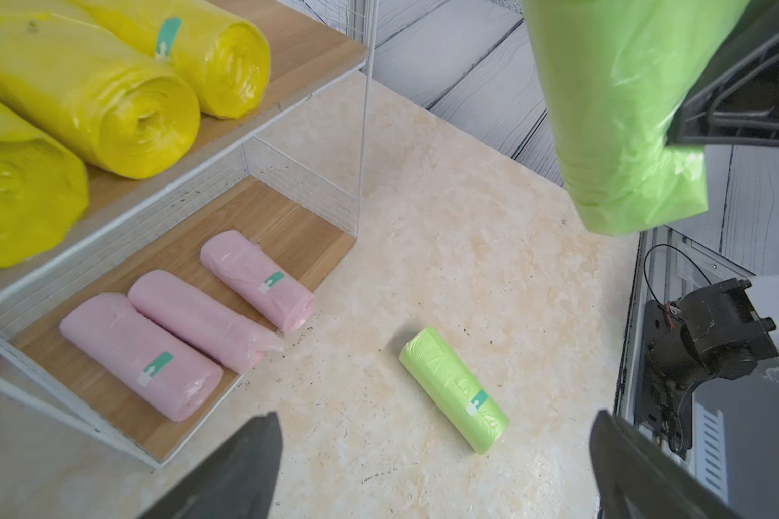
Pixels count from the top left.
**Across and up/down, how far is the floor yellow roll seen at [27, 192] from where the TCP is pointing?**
left: 15.4 centimetres and up: 4.2 centimetres

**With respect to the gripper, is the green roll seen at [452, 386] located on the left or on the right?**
right

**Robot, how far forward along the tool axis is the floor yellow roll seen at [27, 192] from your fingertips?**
around 6.2 centimetres

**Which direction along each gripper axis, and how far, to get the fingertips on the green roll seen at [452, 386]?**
right: 2.8 centimetres, down: 20.5 centimetres and forward: 18.6 centimetres

